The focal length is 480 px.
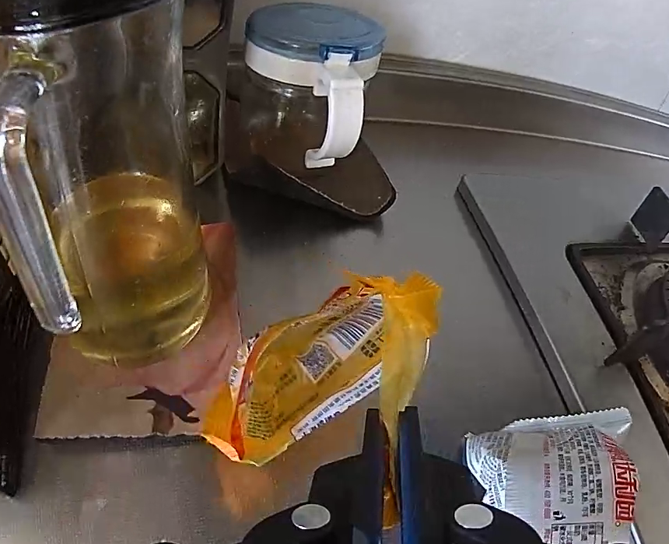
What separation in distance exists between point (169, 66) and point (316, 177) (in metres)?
0.16

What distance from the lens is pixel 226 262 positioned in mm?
259

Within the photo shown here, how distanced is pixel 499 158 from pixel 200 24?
27.3cm

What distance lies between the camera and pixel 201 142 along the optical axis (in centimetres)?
27.9

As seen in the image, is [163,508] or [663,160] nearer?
[163,508]

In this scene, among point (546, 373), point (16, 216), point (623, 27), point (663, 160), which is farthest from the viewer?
point (663, 160)

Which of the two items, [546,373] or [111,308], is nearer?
[111,308]

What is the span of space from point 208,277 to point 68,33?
15.2 cm

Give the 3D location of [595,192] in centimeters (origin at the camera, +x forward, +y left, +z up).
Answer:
(37.3, -22.7, 7.3)

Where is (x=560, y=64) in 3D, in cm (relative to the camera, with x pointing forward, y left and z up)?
(39.7, -21.2, 20.6)

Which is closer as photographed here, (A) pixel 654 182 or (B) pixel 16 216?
(B) pixel 16 216

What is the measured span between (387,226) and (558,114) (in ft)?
0.82

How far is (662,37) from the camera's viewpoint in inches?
14.68

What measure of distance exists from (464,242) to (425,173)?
72 millimetres

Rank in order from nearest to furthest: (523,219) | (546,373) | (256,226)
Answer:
1. (546,373)
2. (256,226)
3. (523,219)

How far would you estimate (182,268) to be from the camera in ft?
0.64

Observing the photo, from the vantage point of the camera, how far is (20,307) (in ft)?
0.69

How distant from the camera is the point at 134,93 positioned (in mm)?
128

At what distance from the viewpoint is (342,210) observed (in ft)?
0.97

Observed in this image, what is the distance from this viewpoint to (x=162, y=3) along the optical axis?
0.375 feet

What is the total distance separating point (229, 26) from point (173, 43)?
0.394ft

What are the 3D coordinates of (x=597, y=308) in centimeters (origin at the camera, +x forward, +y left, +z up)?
(27.9, -17.1, -2.2)

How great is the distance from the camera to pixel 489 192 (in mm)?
336
